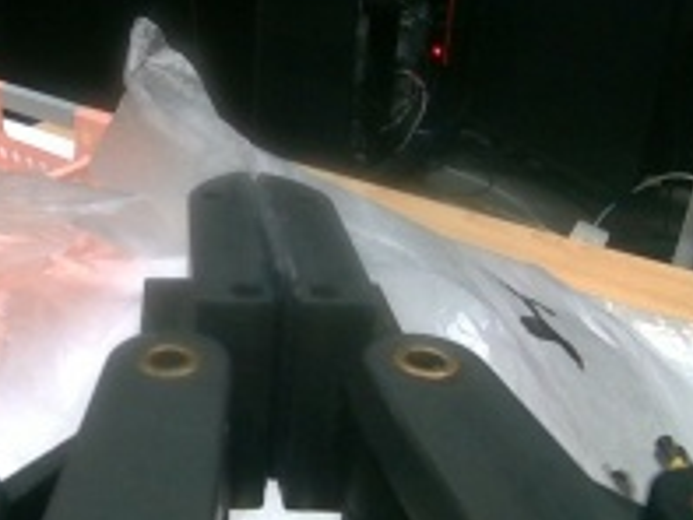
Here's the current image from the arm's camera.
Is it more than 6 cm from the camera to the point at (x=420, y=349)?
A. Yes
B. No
A

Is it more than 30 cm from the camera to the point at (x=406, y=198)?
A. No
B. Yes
B

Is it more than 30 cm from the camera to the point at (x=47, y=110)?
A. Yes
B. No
A

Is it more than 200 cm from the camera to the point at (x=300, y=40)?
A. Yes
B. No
B

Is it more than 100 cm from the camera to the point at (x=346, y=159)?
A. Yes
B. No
A

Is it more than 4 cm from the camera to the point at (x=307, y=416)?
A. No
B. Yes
B

